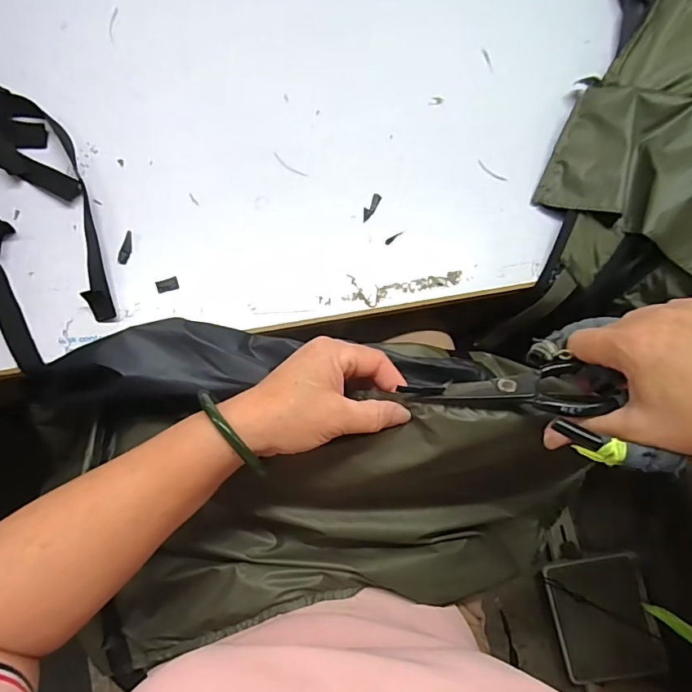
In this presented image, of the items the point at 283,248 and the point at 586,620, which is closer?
the point at 283,248

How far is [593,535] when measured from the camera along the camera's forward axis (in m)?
1.270

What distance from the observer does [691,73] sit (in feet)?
1.479

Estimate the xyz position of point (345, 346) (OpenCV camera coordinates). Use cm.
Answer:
(-0.2, 0.2, 31.1)

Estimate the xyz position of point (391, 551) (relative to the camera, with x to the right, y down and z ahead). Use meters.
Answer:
(0.040, 0.185, 0.401)

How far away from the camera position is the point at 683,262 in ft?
1.453

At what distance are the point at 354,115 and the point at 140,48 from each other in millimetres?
212

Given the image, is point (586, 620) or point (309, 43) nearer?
point (309, 43)

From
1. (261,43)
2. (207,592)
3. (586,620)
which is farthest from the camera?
(586,620)

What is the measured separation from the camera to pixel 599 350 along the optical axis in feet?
0.974

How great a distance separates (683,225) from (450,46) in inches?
11.02

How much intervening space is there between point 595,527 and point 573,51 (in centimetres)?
117.4

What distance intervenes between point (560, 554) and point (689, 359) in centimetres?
103.7

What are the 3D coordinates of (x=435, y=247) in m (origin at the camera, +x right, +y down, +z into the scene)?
(0.083, -0.091, 0.455)

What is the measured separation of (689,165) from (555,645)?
43.68 inches

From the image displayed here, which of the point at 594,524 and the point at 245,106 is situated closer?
the point at 245,106

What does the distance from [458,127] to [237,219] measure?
0.238 metres

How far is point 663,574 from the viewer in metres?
1.135

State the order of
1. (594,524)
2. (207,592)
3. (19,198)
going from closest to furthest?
(207,592)
(19,198)
(594,524)

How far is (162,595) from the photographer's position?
1.189 ft

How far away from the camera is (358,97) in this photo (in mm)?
472

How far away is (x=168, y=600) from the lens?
36.2 cm

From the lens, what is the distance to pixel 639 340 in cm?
27.7
